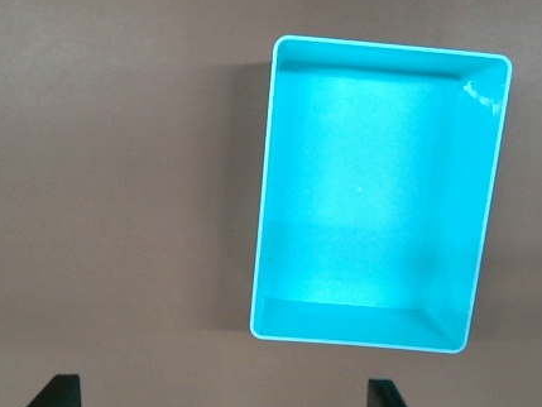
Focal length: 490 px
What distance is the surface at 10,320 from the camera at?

~63.2 cm

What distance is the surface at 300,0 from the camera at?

~57.6 cm

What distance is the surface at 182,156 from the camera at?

~60.2 cm

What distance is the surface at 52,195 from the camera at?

~60.7 cm

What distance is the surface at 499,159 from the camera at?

~61.1 cm

